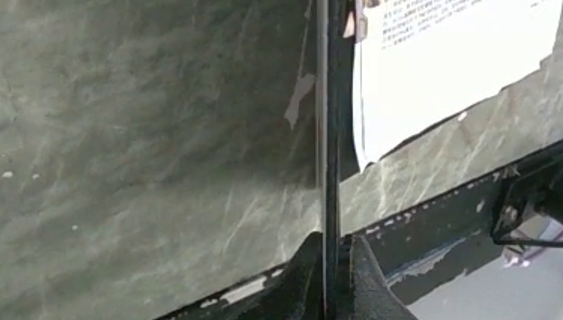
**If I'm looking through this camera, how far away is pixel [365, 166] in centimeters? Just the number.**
42.9

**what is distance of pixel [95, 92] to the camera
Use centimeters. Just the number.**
28.2

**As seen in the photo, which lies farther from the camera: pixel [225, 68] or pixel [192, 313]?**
pixel [192, 313]

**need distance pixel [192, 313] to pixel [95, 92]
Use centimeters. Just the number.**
16.4

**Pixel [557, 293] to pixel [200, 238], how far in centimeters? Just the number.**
71.5

